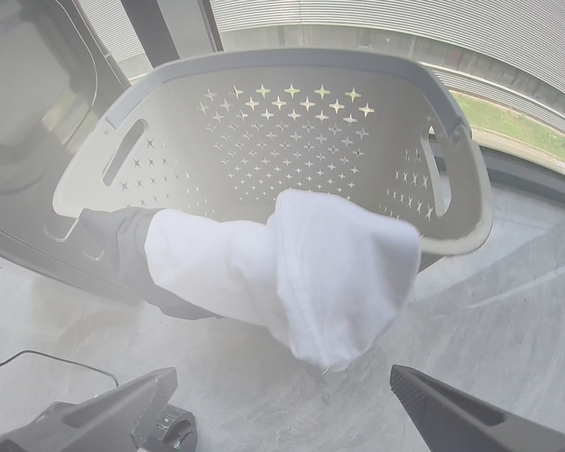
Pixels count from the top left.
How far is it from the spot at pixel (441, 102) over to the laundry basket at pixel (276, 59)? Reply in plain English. Roughly 196 millimeters.
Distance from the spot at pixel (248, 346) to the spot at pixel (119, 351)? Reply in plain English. The distance is about 328 millimeters.
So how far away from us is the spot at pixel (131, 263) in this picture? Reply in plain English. 179 millimeters, roughly.
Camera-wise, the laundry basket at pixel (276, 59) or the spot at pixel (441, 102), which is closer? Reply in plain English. Closer: the spot at pixel (441, 102)
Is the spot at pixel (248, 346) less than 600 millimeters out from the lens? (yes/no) yes
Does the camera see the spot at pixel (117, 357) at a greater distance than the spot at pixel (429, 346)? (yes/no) yes
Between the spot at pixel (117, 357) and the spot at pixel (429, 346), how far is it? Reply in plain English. About 692 millimeters.
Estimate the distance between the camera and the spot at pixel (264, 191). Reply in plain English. It's roughly 489 millimeters from the lens.
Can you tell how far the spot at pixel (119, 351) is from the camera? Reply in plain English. About 424 millimeters from the camera.
